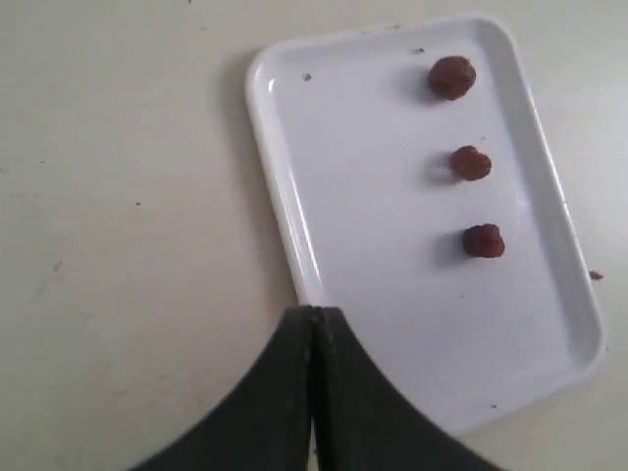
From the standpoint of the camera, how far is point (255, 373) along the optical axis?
0.084 metres

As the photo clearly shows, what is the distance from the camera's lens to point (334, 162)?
1.007 feet

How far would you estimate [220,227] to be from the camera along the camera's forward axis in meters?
0.285

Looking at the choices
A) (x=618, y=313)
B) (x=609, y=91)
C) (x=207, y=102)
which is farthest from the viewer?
(x=609, y=91)

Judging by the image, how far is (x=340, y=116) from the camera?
0.312m

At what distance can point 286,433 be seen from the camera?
6.7 cm

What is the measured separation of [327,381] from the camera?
84 mm

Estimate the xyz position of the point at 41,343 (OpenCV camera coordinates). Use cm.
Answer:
(-14.2, 6.8, 25.6)

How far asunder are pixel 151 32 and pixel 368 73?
0.137 metres

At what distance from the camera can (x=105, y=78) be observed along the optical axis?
0.280 m

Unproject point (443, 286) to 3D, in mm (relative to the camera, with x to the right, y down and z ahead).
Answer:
(85, 47, 315)

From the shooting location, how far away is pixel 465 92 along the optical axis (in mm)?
322

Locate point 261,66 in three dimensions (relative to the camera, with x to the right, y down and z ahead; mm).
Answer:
(-31, -90, 296)

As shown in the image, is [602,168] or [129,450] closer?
[129,450]

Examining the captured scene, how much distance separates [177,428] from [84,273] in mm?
99

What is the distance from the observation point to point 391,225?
1.021 ft

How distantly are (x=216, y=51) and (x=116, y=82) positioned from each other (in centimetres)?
6.2

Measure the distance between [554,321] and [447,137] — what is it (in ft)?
0.475

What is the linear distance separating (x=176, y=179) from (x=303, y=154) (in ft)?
0.258

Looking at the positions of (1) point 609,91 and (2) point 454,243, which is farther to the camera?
(1) point 609,91

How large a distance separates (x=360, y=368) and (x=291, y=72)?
0.251 metres

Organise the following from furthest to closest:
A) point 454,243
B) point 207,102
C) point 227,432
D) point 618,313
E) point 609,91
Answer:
point 609,91 > point 618,313 > point 454,243 > point 207,102 > point 227,432

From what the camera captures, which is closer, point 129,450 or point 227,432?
point 227,432
